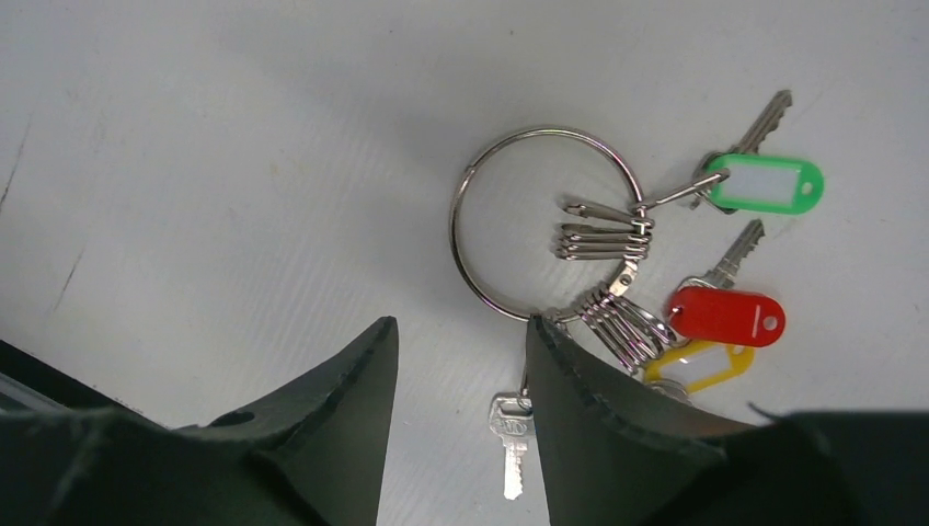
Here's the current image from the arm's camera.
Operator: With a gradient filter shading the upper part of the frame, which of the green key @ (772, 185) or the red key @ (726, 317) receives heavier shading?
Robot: the green key
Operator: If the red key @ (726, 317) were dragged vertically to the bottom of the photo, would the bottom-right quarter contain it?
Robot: yes
